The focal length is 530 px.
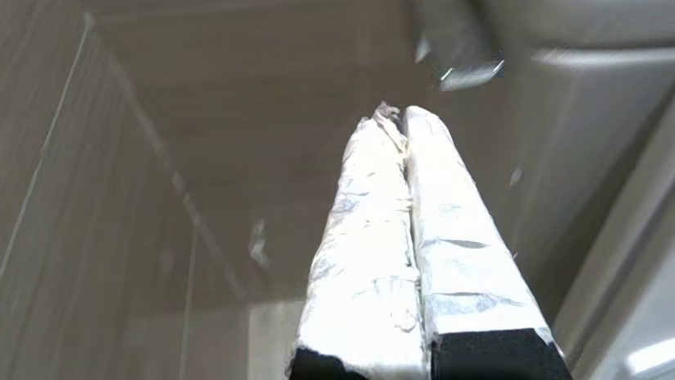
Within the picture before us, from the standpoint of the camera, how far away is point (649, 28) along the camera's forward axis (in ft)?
0.591

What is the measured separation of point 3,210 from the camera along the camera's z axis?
34.0 cm

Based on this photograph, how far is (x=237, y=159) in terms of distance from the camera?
633 millimetres

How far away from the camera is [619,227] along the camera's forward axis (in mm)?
218

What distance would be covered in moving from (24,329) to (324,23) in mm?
339

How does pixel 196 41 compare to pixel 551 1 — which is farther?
pixel 196 41

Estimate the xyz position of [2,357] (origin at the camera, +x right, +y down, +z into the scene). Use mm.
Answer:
(-201, 101, 328)

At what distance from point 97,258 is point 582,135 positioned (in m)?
0.390

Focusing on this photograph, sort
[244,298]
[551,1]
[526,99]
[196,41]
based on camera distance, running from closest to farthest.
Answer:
[551,1], [526,99], [196,41], [244,298]

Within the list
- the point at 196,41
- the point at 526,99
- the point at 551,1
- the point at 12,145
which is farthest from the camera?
the point at 196,41

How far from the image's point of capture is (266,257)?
0.812 metres

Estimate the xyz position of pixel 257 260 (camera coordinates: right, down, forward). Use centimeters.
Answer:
(-11.9, 10.6, 81.3)

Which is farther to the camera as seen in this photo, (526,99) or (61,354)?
(61,354)

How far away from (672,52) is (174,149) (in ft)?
1.723

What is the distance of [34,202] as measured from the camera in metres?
0.371

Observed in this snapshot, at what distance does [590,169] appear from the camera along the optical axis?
9.10 inches

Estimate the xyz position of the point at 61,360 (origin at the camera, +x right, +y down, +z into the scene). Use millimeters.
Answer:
(-195, 121, 385)

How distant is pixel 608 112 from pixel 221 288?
678 mm

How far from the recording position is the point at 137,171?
0.541m

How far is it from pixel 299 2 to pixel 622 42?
1.096 feet

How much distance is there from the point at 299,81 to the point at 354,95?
6.1 centimetres

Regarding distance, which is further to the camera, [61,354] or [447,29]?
[61,354]

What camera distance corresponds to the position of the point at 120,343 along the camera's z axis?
0.472 meters
